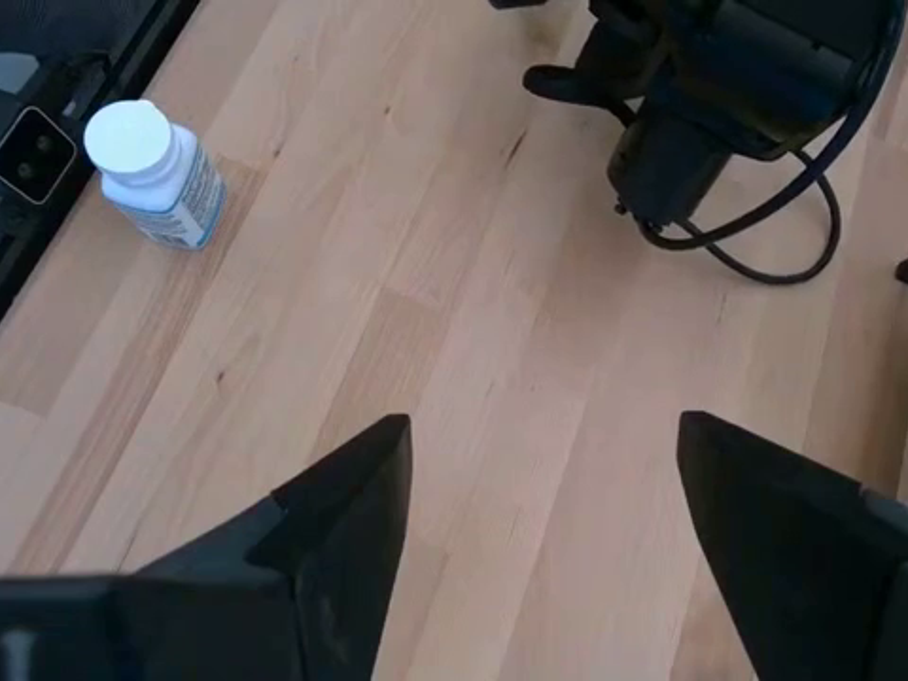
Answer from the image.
[INFO] breadth of the white cap: 4 cm.
[INFO] the white cap camera distance: 30 cm.
